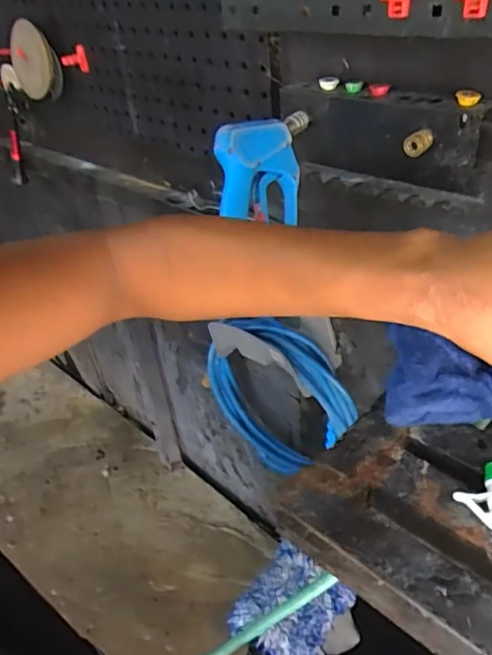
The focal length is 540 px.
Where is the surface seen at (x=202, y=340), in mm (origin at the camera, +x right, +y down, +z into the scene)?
(-114, 34, 1416)

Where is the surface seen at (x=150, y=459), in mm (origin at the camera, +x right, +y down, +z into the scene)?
(-361, 496, 2028)

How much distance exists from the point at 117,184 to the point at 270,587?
0.901 metres

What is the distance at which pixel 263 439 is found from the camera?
1.294 metres

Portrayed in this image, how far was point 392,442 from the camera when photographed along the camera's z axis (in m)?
0.537

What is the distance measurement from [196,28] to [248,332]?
51.4cm

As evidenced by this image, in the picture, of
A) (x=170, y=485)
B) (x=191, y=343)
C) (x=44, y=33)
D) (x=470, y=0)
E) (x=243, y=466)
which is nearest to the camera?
(x=470, y=0)

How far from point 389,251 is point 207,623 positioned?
1551 millimetres

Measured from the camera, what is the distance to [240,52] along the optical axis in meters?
0.826

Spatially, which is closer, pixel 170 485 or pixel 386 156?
pixel 386 156

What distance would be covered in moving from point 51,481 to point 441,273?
2.000 metres

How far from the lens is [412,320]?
0.960 feet

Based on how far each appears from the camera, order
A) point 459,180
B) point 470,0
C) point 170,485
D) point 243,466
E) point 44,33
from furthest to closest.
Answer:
1. point 170,485
2. point 243,466
3. point 44,33
4. point 459,180
5. point 470,0

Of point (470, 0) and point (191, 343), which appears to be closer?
point (470, 0)

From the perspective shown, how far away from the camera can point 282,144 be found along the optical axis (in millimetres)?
701

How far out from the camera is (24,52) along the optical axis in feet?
4.043

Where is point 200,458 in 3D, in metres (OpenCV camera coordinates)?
(-0.164, 0.470, 1.932)

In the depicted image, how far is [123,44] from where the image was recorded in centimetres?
103.6

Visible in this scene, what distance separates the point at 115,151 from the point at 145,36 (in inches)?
12.84

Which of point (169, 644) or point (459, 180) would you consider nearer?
point (459, 180)

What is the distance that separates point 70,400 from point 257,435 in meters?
1.344

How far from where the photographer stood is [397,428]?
548mm

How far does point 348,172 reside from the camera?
0.784 m
